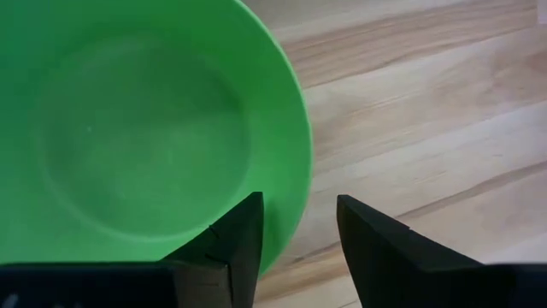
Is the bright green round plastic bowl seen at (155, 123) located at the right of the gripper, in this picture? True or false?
False.
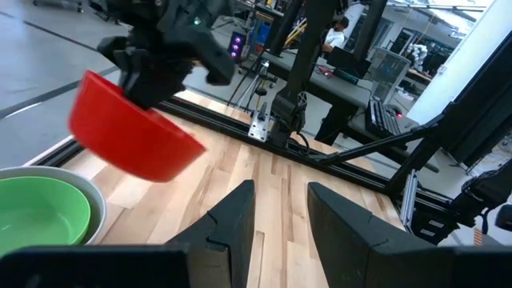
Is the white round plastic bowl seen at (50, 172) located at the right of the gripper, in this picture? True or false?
False.
